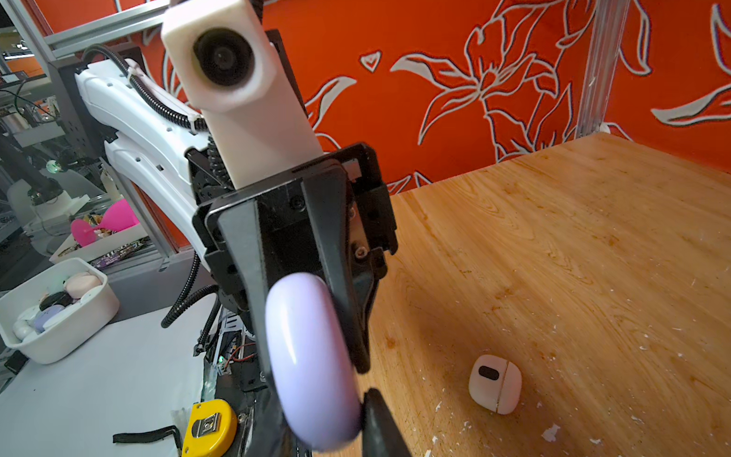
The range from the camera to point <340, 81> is 626 mm.
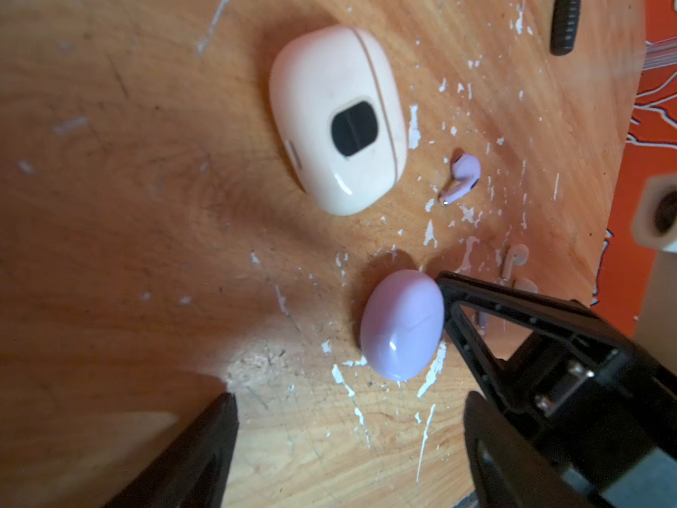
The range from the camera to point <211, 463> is 83 mm.
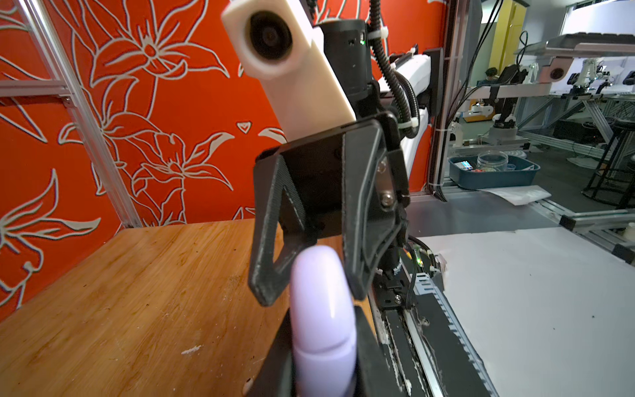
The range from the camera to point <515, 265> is 444 mm.
